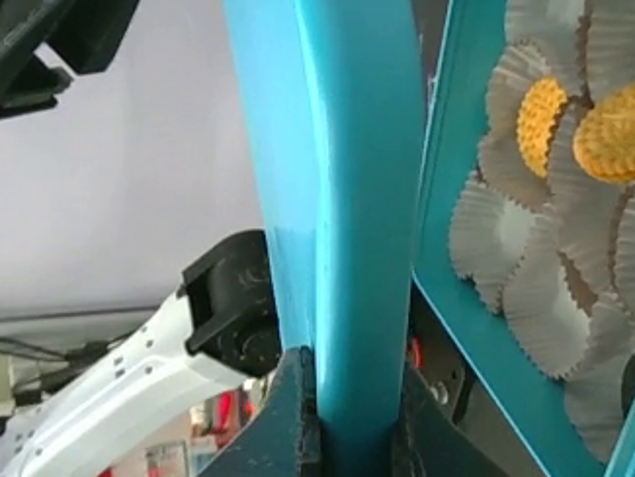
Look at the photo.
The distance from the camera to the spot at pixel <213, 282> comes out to 19.4 inches.
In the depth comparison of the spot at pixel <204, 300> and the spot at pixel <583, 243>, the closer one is the spot at pixel <583, 243>.
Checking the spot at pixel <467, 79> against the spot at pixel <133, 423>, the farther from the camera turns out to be the spot at pixel <133, 423>.
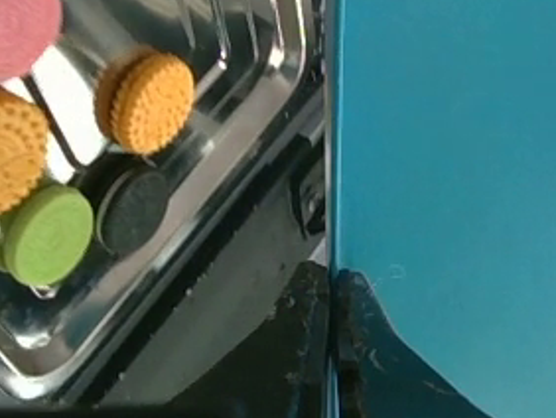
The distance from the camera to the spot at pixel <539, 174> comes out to 6.7 inches.
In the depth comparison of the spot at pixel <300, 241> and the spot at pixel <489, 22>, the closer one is the spot at pixel <489, 22>.
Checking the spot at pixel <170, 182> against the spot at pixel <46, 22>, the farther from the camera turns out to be the spot at pixel <170, 182>.
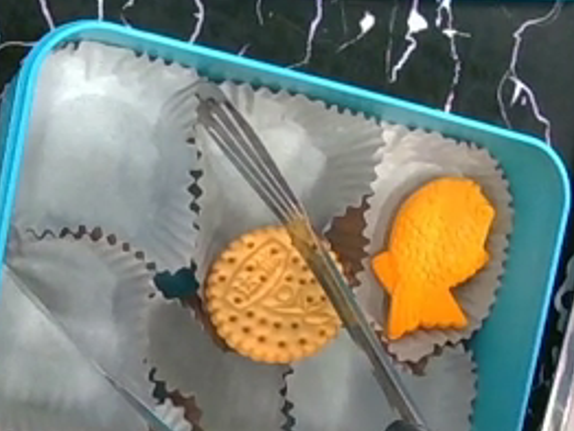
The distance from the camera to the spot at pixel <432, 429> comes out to 12.5 inches.
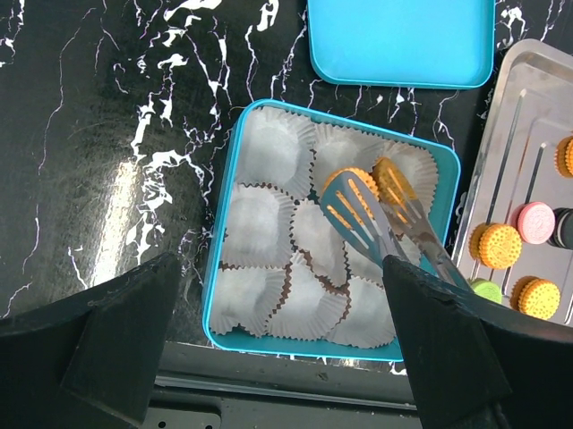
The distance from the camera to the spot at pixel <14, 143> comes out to 10.0 inches.
